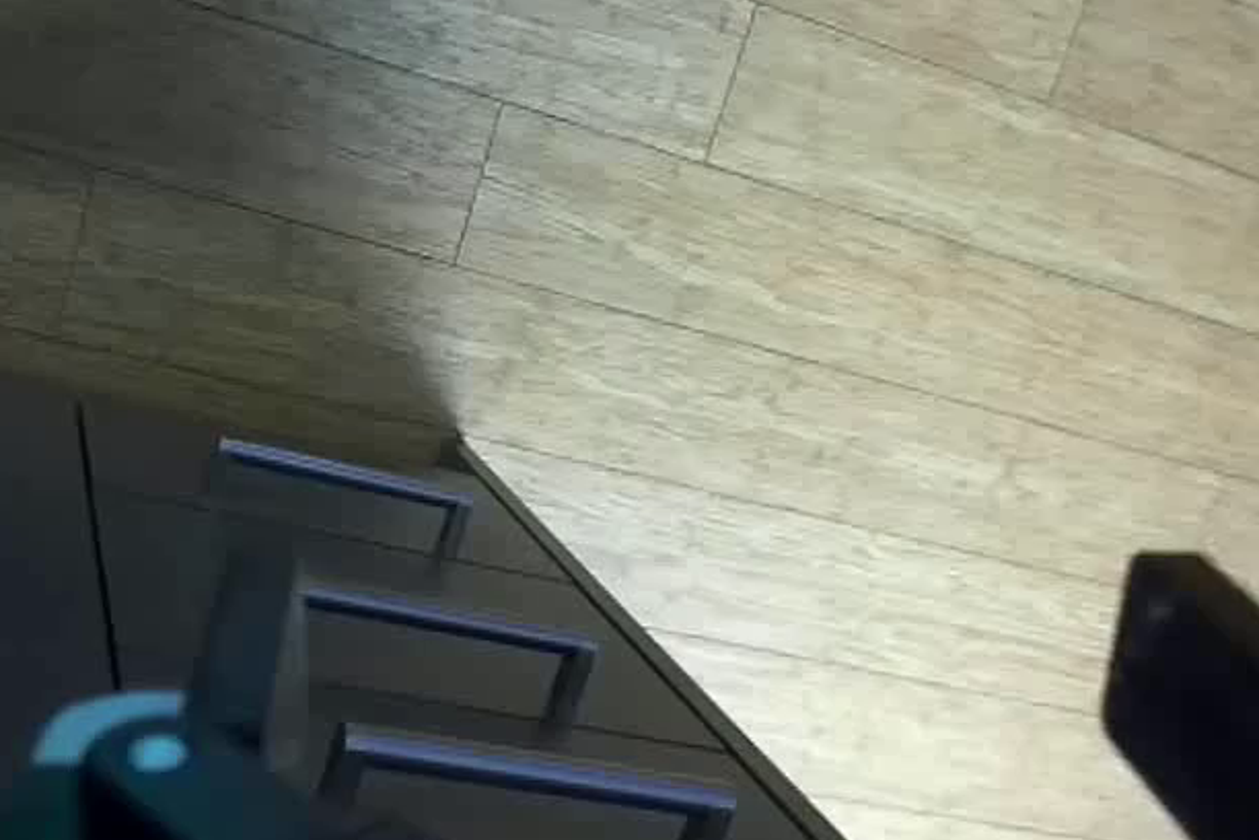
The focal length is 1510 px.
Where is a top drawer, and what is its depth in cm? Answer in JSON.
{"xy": [155, 456], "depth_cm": 99.5}
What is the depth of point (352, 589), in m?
0.734
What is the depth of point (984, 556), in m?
1.508
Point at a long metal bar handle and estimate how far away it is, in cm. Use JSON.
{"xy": [484, 764], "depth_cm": 58.3}
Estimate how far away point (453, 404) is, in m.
1.313
